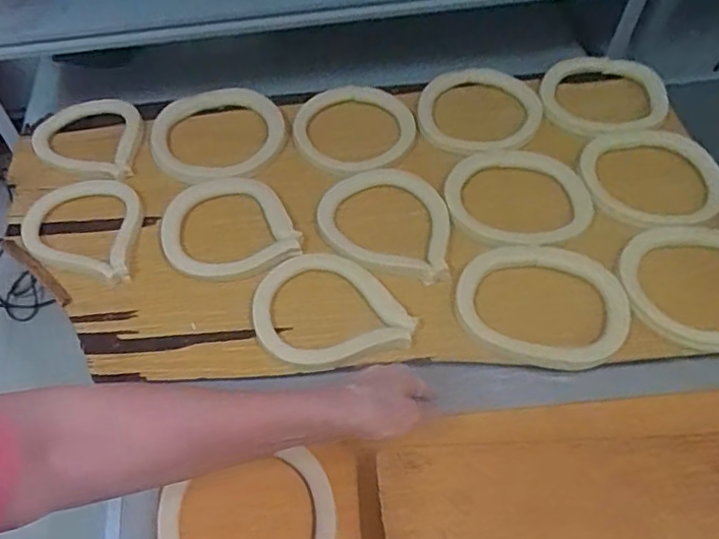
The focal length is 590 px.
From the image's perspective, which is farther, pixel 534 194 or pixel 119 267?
pixel 534 194

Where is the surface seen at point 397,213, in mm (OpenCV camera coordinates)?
(44, -68, 739)

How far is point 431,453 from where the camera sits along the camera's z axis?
536 millimetres

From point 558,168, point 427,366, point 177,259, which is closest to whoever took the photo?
point 427,366

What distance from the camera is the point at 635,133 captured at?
2.760ft

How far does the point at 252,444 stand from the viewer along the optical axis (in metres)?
0.41

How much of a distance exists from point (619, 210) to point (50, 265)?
0.69 meters

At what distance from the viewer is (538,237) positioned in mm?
714

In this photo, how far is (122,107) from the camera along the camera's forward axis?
0.85 meters

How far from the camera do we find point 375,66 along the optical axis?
5.460 feet

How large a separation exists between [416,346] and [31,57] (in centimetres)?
138.0

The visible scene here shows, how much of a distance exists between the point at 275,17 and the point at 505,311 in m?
1.03

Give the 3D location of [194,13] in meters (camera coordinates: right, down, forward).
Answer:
(-0.379, -0.582, 1.346)

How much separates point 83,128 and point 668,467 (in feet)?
2.73

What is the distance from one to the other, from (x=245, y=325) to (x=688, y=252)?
50.5 cm

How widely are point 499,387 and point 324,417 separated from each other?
0.26 metres

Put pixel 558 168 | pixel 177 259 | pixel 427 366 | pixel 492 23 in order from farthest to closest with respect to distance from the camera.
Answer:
pixel 492 23
pixel 558 168
pixel 177 259
pixel 427 366

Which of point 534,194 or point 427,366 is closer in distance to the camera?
point 427,366

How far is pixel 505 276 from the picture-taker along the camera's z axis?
2.263 feet

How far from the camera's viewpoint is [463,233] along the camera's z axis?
73.2cm

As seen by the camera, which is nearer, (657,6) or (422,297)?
(422,297)

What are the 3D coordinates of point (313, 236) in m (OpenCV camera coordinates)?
(-0.056, -0.038, 0.703)

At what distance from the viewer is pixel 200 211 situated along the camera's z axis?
0.75 metres
